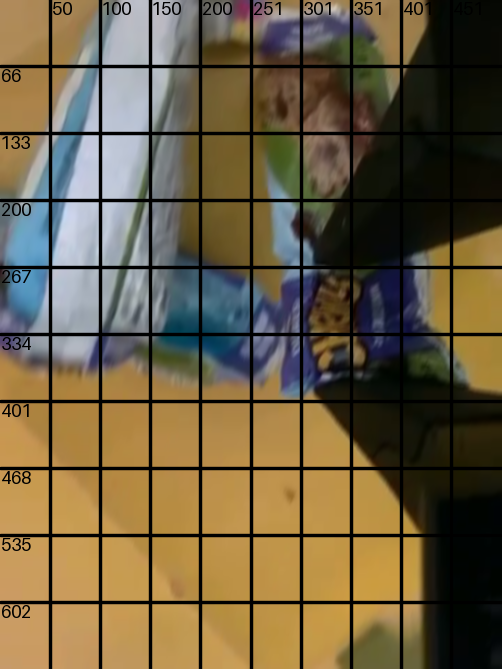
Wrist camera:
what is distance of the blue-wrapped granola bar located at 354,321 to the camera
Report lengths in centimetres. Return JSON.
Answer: {"estimate_cm": 9.8}
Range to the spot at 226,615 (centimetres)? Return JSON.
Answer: {"estimate_cm": 16.9}
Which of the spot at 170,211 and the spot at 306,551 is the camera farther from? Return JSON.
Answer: {"estimate": "spot at 306,551"}
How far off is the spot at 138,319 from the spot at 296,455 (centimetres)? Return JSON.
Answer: {"estimate_cm": 8.8}
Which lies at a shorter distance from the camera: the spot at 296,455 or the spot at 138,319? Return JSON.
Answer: {"estimate": "spot at 138,319"}
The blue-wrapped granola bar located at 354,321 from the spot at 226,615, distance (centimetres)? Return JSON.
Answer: {"estimate_cm": 13.6}
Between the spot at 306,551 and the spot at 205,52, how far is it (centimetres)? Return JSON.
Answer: {"estimate_cm": 17.8}
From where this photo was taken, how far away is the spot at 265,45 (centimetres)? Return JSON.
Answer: {"estimate_cm": 13.9}
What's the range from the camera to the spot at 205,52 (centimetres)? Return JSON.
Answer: {"estimate_cm": 14.2}
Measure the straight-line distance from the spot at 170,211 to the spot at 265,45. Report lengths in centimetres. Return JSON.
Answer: {"estimate_cm": 6.6}
